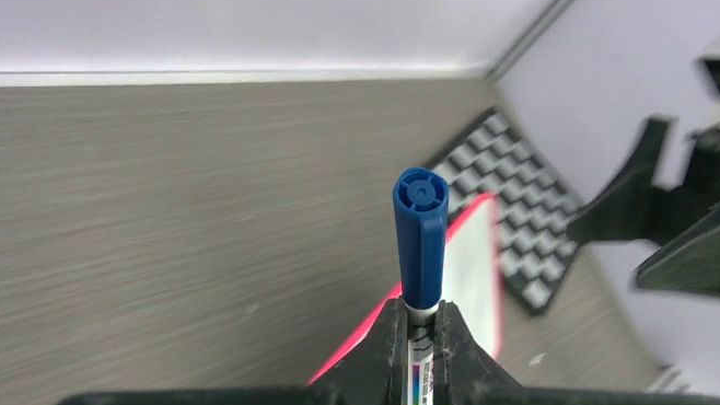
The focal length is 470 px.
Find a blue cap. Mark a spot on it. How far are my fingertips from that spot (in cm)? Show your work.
Where the fingertips would meet: pixel (417, 306), depth ≈ 14.9 cm
Blue cap: pixel (420, 188), depth ≈ 10.6 cm
Ahead = object depth - fingertip depth = 10.6 - 14.9 = -4.3 cm
Right of the fingertips ≈ 0.1 cm
Down from the fingertips ≈ -3.1 cm
Total distance = sqrt(ahead^2 + right^2 + down^2) = sqrt((-4.3)^2 + 0.1^2 + (-3.1)^2) = 5.3 cm
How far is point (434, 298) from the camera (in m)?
0.13
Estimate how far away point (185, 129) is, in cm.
61.1
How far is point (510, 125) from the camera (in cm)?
93.8
